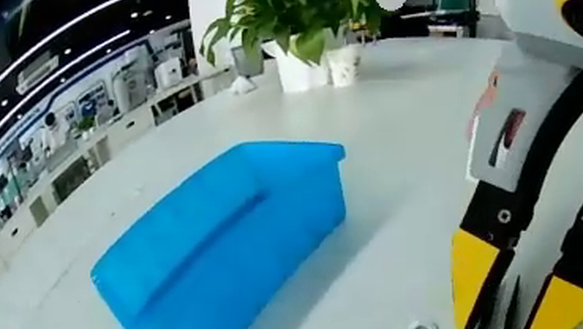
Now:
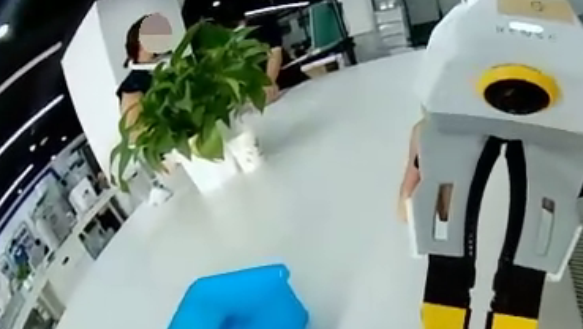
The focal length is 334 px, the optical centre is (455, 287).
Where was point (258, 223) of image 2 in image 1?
[329, 128]
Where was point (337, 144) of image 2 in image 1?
[435, 89]
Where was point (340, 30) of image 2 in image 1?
[469, 1]
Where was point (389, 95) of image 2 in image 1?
hidden
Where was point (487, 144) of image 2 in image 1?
moved
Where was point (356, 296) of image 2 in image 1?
[405, 215]
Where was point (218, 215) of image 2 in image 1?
[293, 113]
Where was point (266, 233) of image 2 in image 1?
[334, 137]
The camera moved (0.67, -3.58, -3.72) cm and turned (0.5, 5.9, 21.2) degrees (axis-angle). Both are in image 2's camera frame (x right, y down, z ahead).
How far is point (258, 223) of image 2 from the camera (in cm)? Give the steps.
In image 1: (329, 128)
Lens distortion: too large to triangulate
Estimated depth ≈ 38.4 cm
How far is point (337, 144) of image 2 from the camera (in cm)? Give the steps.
In image 1: (435, 89)
Lens distortion: too large to triangulate
Estimated depth ≈ 51.9 cm
